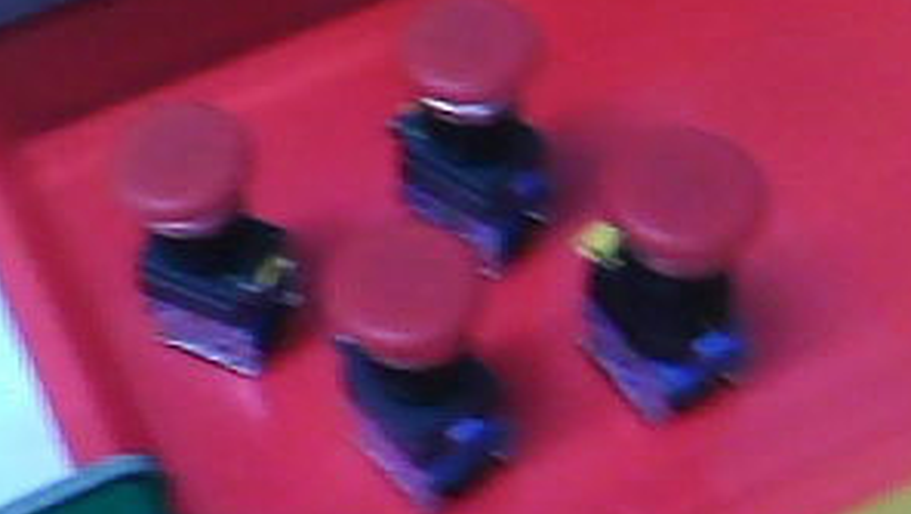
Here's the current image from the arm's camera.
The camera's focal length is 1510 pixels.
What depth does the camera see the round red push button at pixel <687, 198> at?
35.4 cm
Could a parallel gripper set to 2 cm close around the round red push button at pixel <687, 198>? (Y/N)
N
